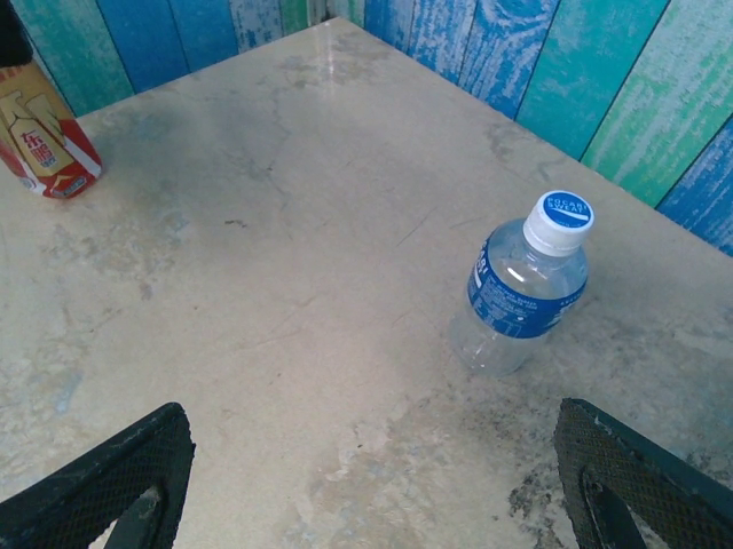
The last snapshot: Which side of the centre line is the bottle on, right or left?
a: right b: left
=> a
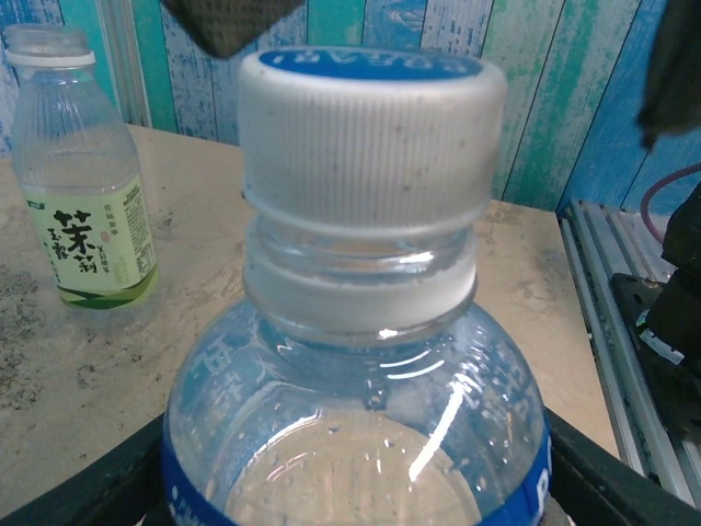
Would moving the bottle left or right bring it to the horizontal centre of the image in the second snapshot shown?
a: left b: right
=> b
